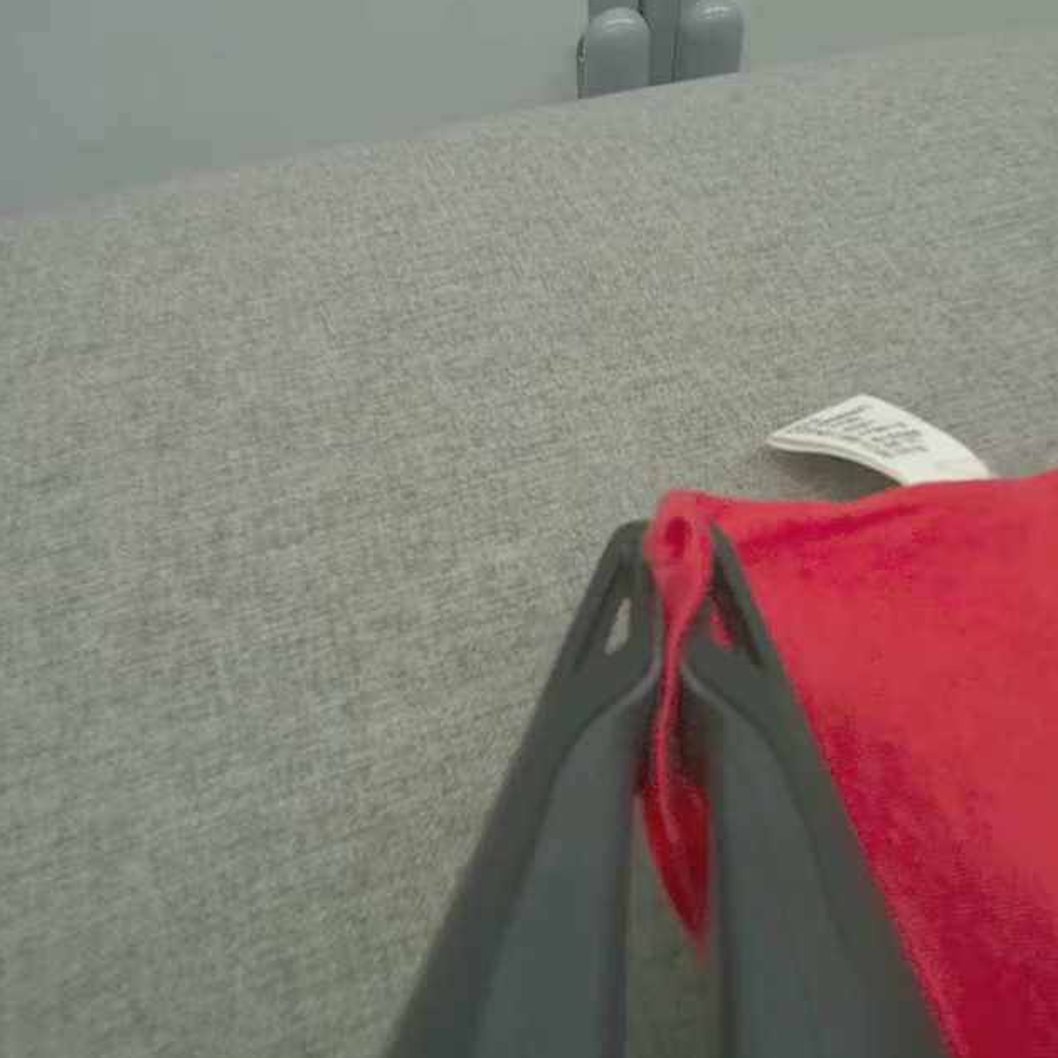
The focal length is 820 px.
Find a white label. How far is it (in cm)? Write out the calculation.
Position in the image: (863, 431)
Opposite edges: (805, 417), (985, 466)
Size in the image = sqrt((985 - 805)^2 + (466 - 417)^2) = 187 px
True size ≈ 3.1 cm
Depth = focal length * true size / size in the image = 820 * 3.1 / 187 = 13.6 cm
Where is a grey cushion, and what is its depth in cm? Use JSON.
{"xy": [100, 502], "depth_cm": 13.6}
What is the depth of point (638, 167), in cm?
19.6
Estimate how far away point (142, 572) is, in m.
0.128
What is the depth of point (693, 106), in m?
0.217
